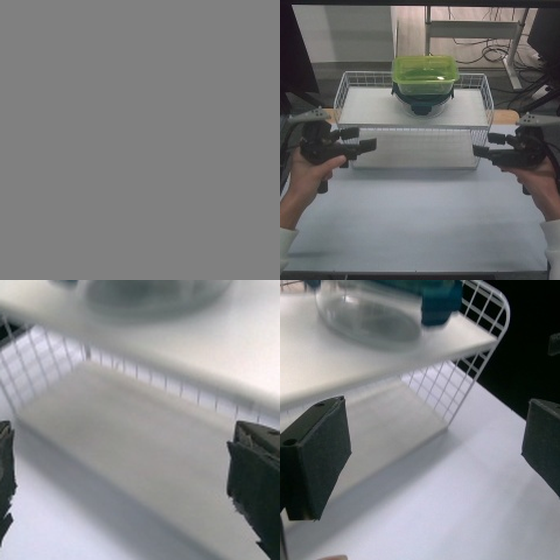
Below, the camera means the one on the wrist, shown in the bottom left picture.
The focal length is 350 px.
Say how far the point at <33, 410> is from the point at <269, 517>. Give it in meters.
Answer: Measured in 3D, the distance from the point at <33, 410> to the point at <269, 517> is 0.440 m.
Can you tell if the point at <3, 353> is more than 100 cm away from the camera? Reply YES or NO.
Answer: NO.
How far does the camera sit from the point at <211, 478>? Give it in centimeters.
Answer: The depth of the point at <211, 478> is 37.1 cm.
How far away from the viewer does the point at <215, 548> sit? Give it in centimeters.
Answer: In this image, the depth of the point at <215, 548> is roughly 32.1 cm.
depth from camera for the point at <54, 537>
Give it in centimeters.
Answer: The point at <54, 537> appears at a camera distance of 35.7 cm.
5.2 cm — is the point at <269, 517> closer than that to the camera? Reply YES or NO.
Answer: NO.
